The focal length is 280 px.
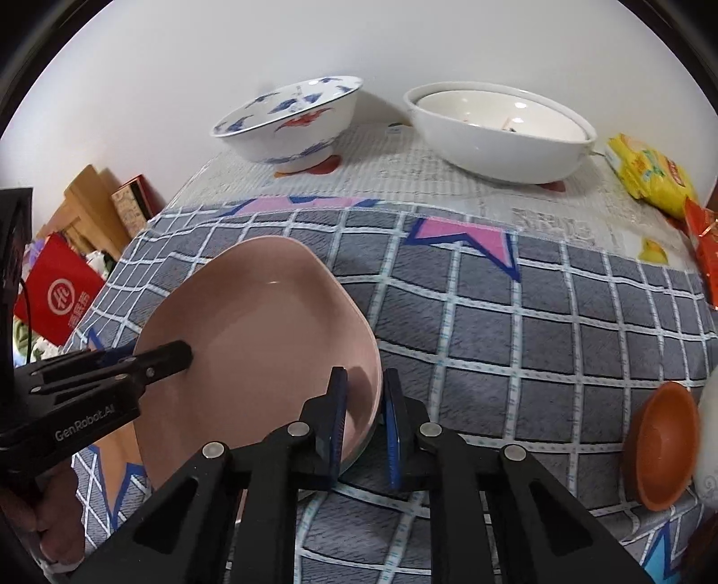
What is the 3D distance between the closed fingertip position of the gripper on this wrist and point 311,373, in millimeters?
30

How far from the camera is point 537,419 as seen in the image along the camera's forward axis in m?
0.12

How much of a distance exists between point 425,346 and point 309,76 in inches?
15.33

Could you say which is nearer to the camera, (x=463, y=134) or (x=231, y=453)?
(x=231, y=453)

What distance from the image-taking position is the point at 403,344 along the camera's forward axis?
0.15 metres

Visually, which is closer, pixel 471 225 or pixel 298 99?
pixel 471 225

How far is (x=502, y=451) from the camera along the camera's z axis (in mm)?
66

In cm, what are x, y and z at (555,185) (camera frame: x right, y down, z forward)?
(19.3, -12.2, 21.0)

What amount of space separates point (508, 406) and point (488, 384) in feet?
0.06

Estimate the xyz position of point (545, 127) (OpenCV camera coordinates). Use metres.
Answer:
(0.210, -0.206, 0.218)

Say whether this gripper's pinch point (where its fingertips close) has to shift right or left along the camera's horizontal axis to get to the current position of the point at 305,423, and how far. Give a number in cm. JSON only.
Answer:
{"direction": "left", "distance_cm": 1.9}

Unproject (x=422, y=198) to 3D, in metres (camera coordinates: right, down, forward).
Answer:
(0.049, -0.090, 0.217)

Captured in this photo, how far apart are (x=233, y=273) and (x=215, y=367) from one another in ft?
0.20

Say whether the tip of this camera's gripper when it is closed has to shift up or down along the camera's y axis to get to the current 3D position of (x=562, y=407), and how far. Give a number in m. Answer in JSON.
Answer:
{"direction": "down", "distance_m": 0.018}

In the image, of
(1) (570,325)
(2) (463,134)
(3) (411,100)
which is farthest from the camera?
(3) (411,100)

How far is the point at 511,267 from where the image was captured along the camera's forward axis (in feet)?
0.54

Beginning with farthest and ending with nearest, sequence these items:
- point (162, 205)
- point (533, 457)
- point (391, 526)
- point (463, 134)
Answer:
point (162, 205)
point (463, 134)
point (391, 526)
point (533, 457)

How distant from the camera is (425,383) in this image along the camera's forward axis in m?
0.14

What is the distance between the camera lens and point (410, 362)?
0.14 metres

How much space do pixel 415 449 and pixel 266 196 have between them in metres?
0.26

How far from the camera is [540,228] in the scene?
174 millimetres

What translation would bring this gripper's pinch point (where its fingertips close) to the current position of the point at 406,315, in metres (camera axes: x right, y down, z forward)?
(0.023, -0.031, 0.028)

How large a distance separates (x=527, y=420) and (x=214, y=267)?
205 mm

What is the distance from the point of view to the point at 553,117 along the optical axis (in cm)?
20.4

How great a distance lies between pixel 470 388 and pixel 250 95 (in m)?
0.48

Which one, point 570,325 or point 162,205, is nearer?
point 570,325

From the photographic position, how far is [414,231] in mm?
184
